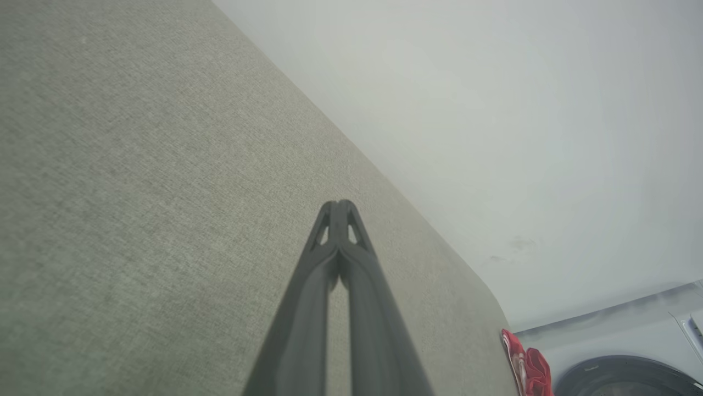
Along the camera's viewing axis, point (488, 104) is 590 mm out.
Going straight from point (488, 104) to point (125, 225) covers 650 mm.
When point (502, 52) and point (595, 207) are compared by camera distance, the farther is point (595, 207).
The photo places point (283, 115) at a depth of 325 mm.
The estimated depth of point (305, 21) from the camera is 540 mm.
